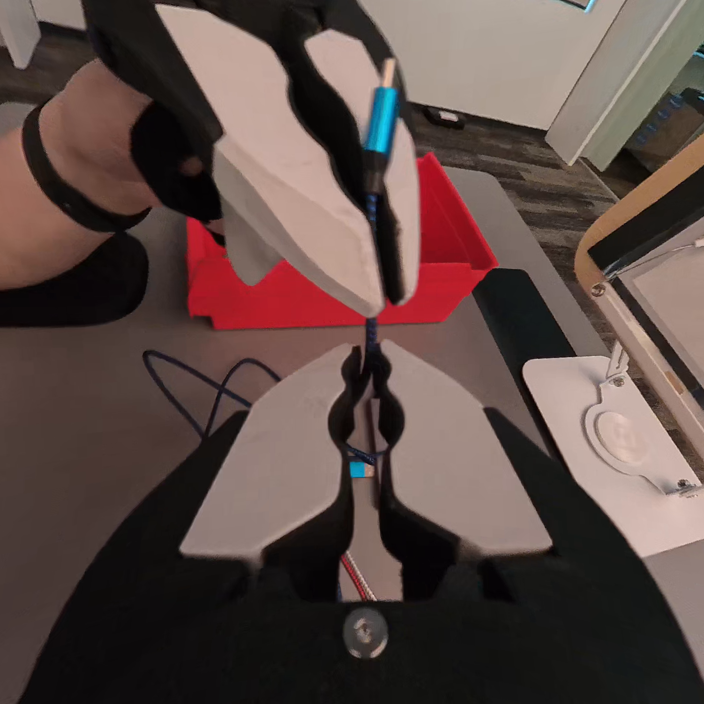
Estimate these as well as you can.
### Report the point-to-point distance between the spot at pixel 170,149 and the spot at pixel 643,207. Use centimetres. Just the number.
38.7

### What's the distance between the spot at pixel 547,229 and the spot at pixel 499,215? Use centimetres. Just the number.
186.2

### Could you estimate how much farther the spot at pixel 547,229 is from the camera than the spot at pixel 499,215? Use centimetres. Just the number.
155.6

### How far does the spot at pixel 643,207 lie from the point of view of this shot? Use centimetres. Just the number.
33.0

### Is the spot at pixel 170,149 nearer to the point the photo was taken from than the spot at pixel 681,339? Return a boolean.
true

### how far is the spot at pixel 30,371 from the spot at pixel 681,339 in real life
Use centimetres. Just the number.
52.3

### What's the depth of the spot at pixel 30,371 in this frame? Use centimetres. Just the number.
32.3

